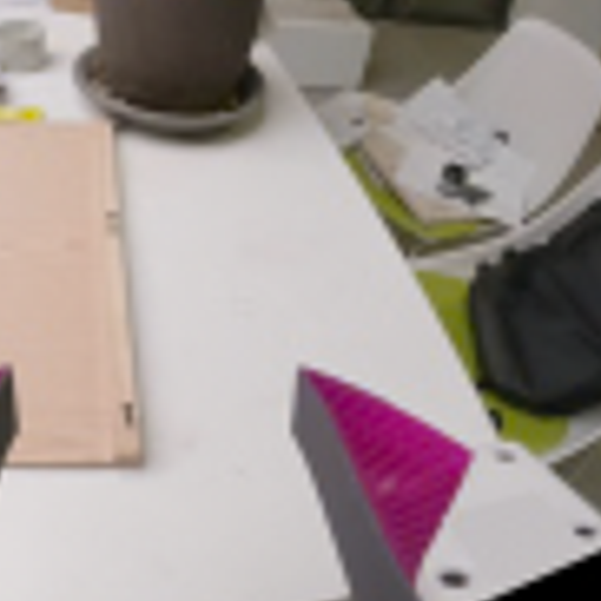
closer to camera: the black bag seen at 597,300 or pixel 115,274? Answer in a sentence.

Pixel 115,274 is closer to the camera.

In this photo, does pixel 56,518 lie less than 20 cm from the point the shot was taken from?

No.

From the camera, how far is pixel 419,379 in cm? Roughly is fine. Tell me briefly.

About 52 cm.

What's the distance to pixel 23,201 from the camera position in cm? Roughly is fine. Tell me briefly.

Somewhere near 55 cm.

